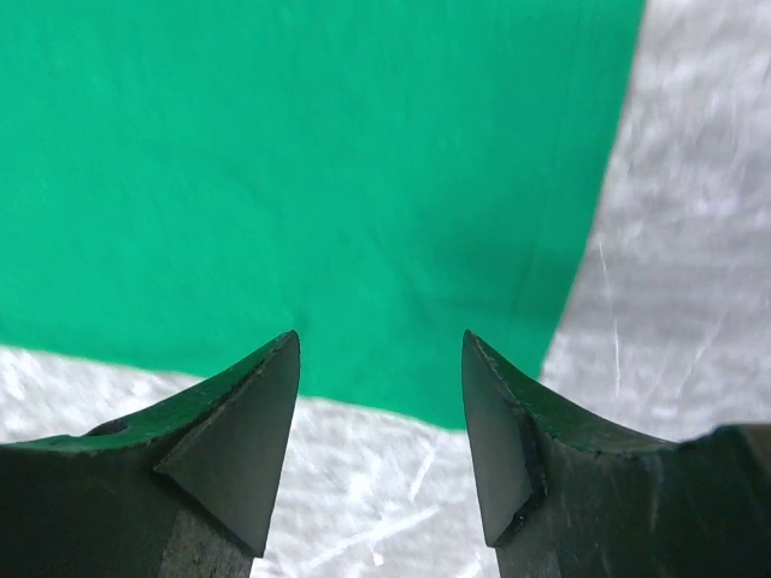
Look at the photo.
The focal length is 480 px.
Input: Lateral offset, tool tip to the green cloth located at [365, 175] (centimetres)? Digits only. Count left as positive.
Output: 0.8
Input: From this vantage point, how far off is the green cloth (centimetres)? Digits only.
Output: 19.5
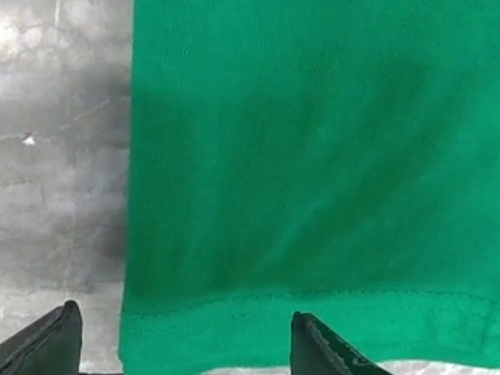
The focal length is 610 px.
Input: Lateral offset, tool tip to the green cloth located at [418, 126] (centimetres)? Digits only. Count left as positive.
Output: -5.2
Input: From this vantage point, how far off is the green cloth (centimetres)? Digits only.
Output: 13.2
